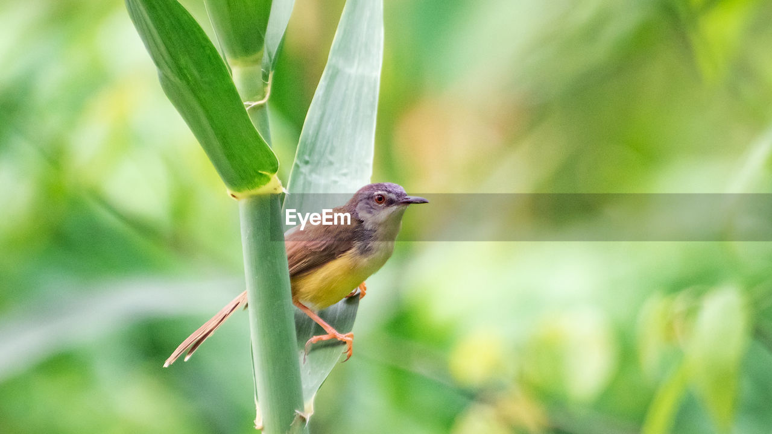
the green leaf at (719, 351) width estimate: 30 millimeters
est. length of the small bird at (330, 261): 149 millimeters
the small bird at (330, 261) camera distance: 407 millimeters
the green leaf at (719, 351) distance to camera: 428 millimeters
